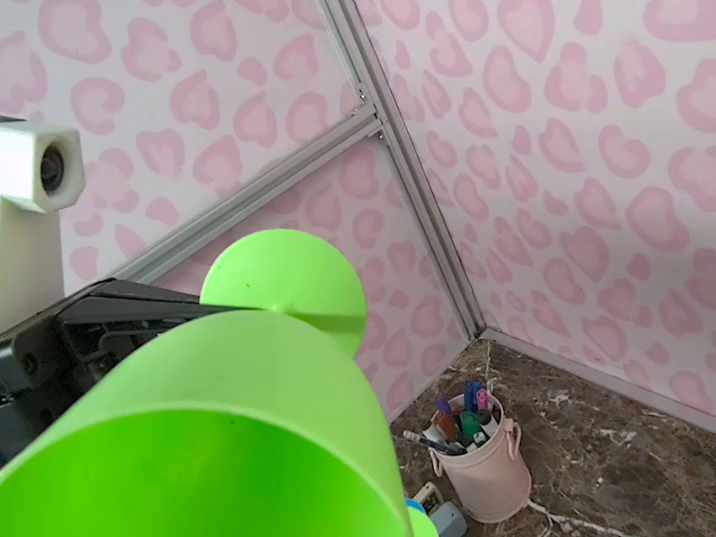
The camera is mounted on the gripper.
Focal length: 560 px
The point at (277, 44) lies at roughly 769 mm from the camera.
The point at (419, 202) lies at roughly 886 mm from the camera.
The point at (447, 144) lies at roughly 780 mm from the camera.
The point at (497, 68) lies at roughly 633 mm from the camera.
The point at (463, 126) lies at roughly 733 mm from the camera.
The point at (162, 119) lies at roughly 724 mm from the camera.
